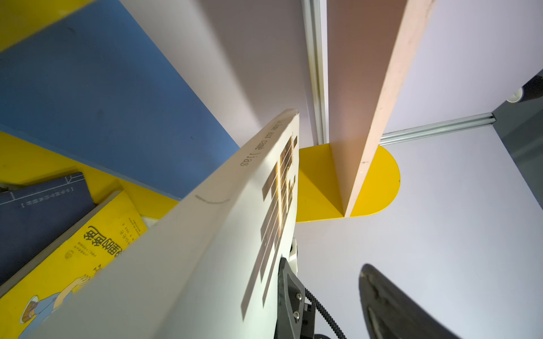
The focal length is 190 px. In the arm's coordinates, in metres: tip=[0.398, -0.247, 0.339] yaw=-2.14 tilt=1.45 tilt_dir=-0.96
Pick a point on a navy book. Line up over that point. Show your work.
Navy book: at (42, 208)
Going straight down, the gripper lands at: (22, 298)
Offset right in the picture ≈ 0.023 m
Offset up in the picture ≈ 0.097 m
Picture right, in the arm's axes = (cos(yaw), sin(yaw)) = (cos(-2.14), sin(-2.14)) = (-0.539, -0.842)
Picture up, in the arm's axes = (-sin(yaw), cos(yaw)) = (0.842, -0.539)
Move = offset right · picture right + offset up · picture up = 0.023 · (-0.539, -0.842) + 0.097 · (0.842, -0.539) = (0.069, -0.072) m
Target = tip + move = (0.398, -0.247) + (0.069, -0.072) = (0.467, -0.319) m
Length of the move = √(0.069² + (-0.072)²) = 0.100 m
Lined up before the move (within 0.02 m)? 0.100 ≥ 0.02, so no
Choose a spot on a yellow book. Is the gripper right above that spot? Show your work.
Yellow book: at (42, 286)
Going straight down, the gripper lands at: (22, 298)
Offset right in the picture ≈ 0.065 m
Offset up in the picture ≈ 0.023 m
Picture right, in the arm's axes = (cos(yaw), sin(yaw)) = (cos(-2.14), sin(-2.14)) = (-0.539, -0.842)
Picture up, in the arm's axes = (-sin(yaw), cos(yaw)) = (0.842, -0.539)
Move = offset right · picture right + offset up · picture up = 0.065 · (-0.539, -0.842) + 0.023 · (0.842, -0.539) = (-0.016, -0.067) m
Target = tip + move = (0.398, -0.247) + (-0.016, -0.067) = (0.382, -0.314) m
Length of the move = √((-0.016)² + (-0.067)²) = 0.069 m
Lined up (within 0.02 m)? 0.069 ≥ 0.02, so no
